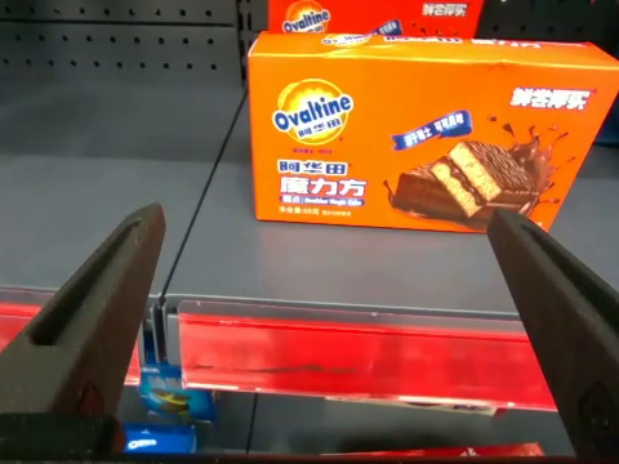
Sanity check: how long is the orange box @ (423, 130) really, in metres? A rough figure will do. About 0.19 m.
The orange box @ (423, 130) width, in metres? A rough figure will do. About 0.11 m.
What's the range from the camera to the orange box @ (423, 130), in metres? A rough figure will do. About 0.24 m.
